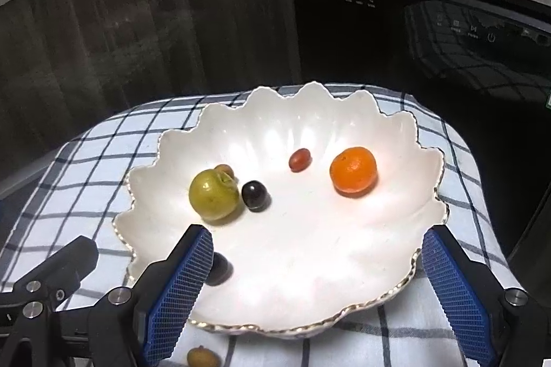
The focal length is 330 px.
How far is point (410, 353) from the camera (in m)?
0.196
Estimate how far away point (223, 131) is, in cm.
37.3
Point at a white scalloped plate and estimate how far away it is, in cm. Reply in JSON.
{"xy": [323, 255], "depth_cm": 27.1}
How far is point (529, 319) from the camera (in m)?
0.062
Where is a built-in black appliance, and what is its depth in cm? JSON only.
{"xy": [494, 38], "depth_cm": 37.4}
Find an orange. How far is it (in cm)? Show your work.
Position in the image: (353, 167)
Endpoints: (329, 174), (376, 166)
Span in the image = sqrt((376 - 329)**2 + (174 - 166)**2) = 48 px
True span ~ 4.5 cm
Depth = focal length * true span / span in the image = 330 * 4.5 / 48 = 30.9 cm
